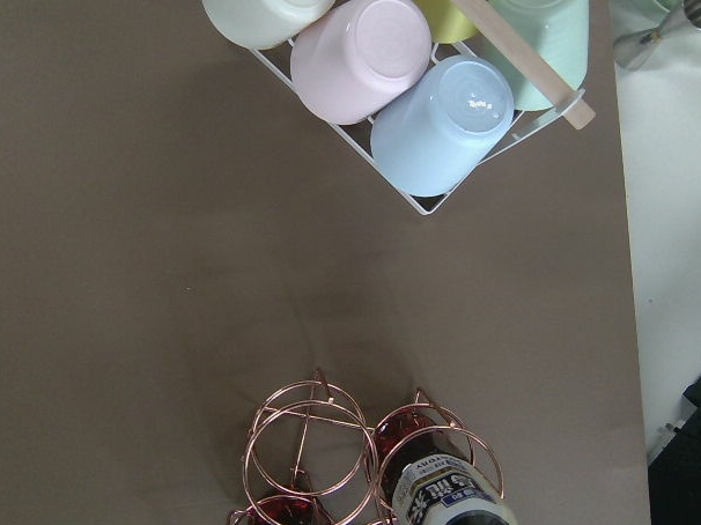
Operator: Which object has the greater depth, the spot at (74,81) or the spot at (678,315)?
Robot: Between the spot at (74,81) and the spot at (678,315), the greater distance from the camera belongs to the spot at (678,315).
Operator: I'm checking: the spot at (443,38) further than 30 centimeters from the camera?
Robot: yes
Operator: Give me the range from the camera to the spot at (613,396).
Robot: The z-distance from the camera to the spot at (613,396) is 49.3 centimeters.
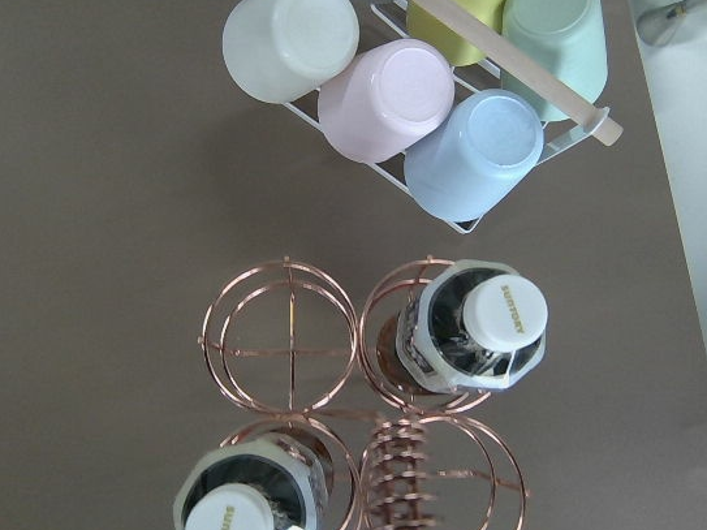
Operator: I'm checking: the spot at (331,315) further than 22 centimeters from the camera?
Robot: yes
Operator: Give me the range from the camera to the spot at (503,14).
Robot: The z-distance from the camera to the spot at (503,14) is 37.2 centimeters.
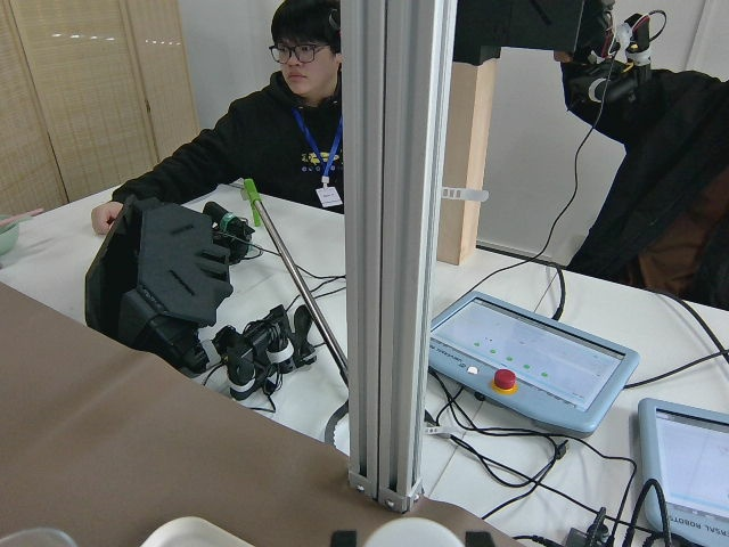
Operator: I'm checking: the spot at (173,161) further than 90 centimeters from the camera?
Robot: yes
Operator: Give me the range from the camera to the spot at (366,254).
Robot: The z-distance from the camera to the spot at (366,254) is 38.0 centimeters.
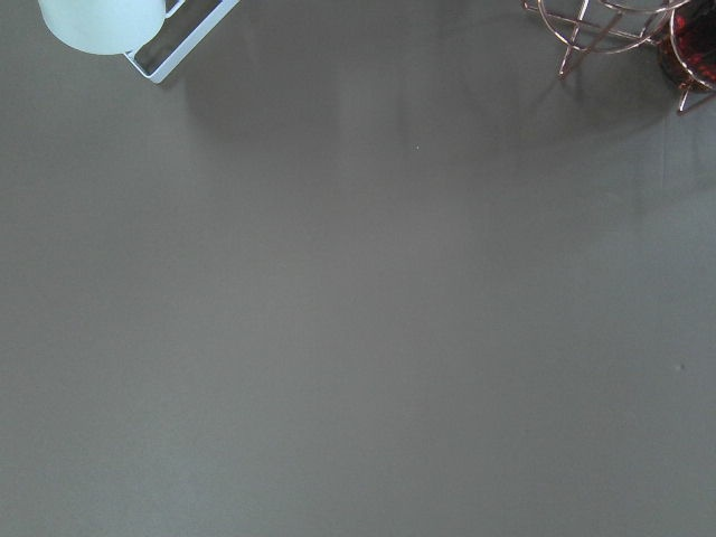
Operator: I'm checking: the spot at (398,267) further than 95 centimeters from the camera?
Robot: no
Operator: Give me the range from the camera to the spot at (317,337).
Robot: The z-distance from the camera to the spot at (317,337) is 41.7 centimeters.
